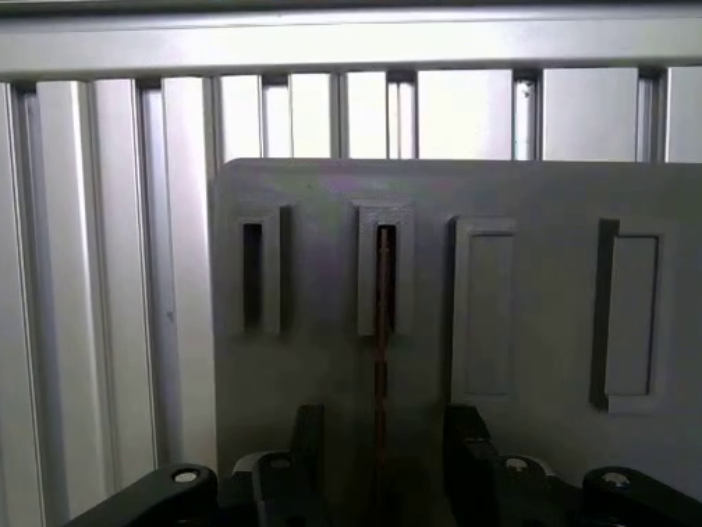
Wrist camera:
<question>How far away from the viewer does the surface at column 521, row 94 sit?
[A] 18 cm [B] 12 cm</question>
<answer>A</answer>
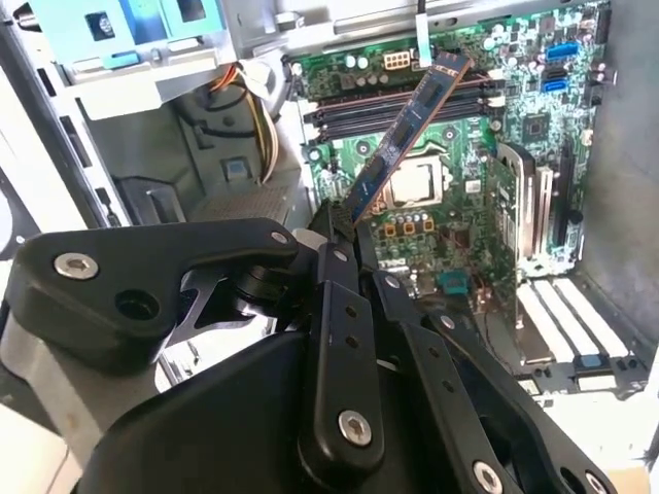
<question>How far away from the viewer does the surface at column 245, row 25 sit?
[A] 22 cm [B] 11 cm</question>
<answer>A</answer>
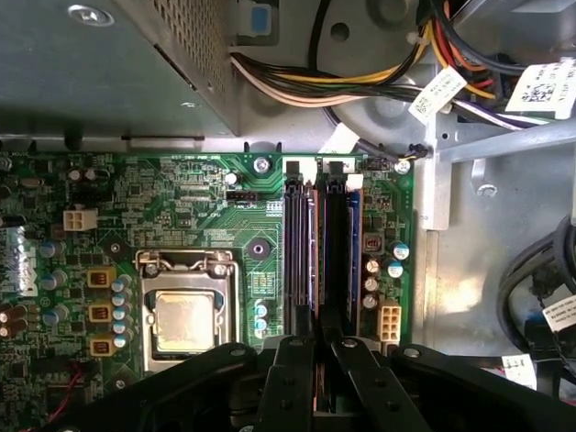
<question>How far away from the viewer does the grey metal box at column 86, row 60 sit?
[A] 8 cm [B] 4 cm</question>
<answer>A</answer>
